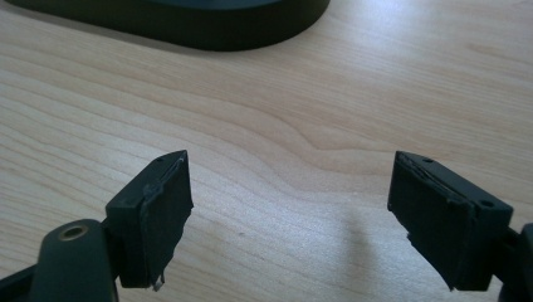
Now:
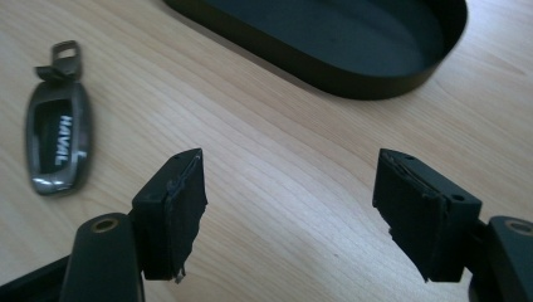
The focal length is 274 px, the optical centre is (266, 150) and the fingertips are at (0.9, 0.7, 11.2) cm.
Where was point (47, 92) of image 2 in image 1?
out of view
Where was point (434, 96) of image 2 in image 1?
[330, 28]
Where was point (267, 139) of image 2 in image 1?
[137, 116]
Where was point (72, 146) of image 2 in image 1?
out of view
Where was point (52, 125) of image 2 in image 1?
out of view
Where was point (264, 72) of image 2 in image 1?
[131, 46]
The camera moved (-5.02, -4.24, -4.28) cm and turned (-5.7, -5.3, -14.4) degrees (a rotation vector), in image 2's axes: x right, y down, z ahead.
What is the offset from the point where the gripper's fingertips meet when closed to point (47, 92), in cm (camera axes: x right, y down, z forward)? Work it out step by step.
Same point in image 1: out of view, so can't triangulate
Depth ≈ 19.4 cm
Right of the camera ≈ -15.7 cm
Down from the camera ≈ -4.2 cm
From the fingertips = (right, down, depth) - fingertips = (-15.7, -4.2, 19.4) - (0.9, 0.7, 11.2) = (-16.6, -4.9, 8.2) cm
Between the fingers? no
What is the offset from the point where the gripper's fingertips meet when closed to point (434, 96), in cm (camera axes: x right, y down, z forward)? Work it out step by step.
Same point in image 1: (330, 28)
Lens distortion: small
With the camera's turn undone = (330, 28) rotated by (5.7, 5.3, 14.4) degrees = (396, 15)
Parallax in y = 15 - 96 = -81 px
Pixels from centre = 15 - 150 = -135 px
Depth = (focal length · move down - pixels from centre · move ahead) / parallax = (274 · (-4.24) - (-135) · (-4.28)) / (-81) = (-1161.76 - 577.8) / (-81) = -1739.56 / (-81) = 21.5 cm
Right of the camera = (x - centre x) · depth / focal length = (434 - 266) · 21.5 / 274 = 13.2 cm
Down from the camera = (y - centre y) · depth / focal length = (96 - 150) · 21.5 / 274 = -4.2 cm
From the fingertips = (right, down, depth) - fingertips = (13.2, -4.2, 21.5) - (0.9, 0.7, 11.2) = (12.3, -4.9, 10.3) cm
Between the fingers? no
